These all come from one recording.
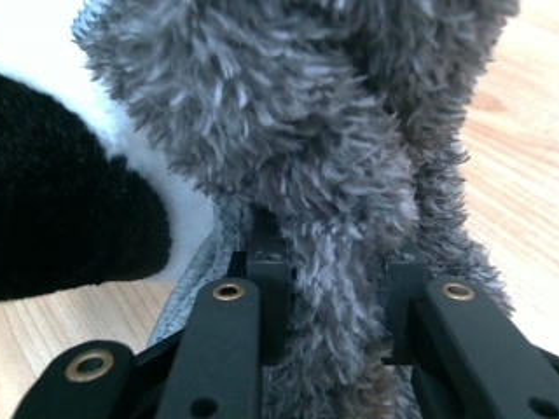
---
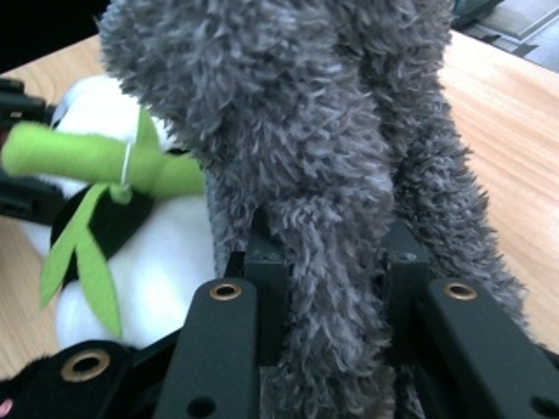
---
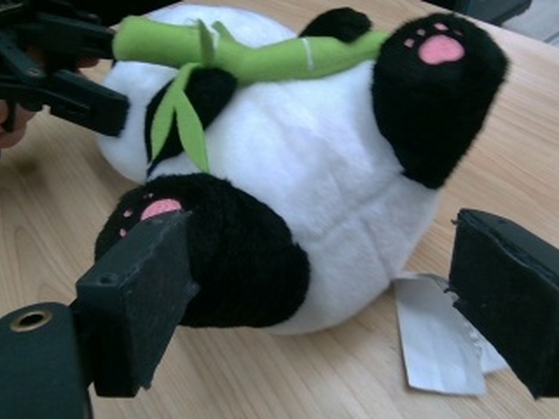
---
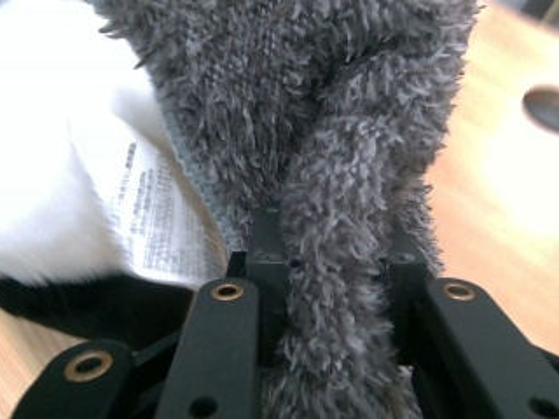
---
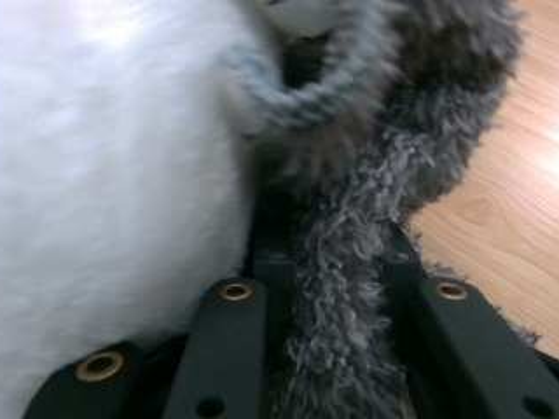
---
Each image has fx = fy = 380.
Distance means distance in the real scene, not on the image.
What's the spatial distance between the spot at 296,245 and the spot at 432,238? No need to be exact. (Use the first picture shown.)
2 inches.
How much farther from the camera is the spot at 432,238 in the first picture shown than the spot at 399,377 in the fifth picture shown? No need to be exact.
1 inch.
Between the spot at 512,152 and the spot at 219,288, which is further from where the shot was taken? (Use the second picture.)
The spot at 512,152.
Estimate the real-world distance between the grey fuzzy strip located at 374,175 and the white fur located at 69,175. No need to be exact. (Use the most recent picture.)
2 inches.
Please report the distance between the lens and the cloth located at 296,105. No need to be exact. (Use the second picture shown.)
3 inches.
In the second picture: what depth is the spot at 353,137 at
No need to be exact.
3 inches.
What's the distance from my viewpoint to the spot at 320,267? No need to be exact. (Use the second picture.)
3 inches.
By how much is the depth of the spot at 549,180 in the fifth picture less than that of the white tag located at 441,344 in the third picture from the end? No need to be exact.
1 inch.
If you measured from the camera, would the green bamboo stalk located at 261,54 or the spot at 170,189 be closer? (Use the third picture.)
The spot at 170,189.
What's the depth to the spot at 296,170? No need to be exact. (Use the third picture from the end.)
6 inches.
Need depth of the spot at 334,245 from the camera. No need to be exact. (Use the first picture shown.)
3 inches.
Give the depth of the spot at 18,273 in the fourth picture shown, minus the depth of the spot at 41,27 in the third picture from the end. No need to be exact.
-5 inches.
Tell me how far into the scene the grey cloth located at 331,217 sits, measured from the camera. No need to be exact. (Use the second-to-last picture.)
3 inches.
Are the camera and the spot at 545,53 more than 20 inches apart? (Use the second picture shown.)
Yes.
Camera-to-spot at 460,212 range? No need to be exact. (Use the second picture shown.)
4 inches.
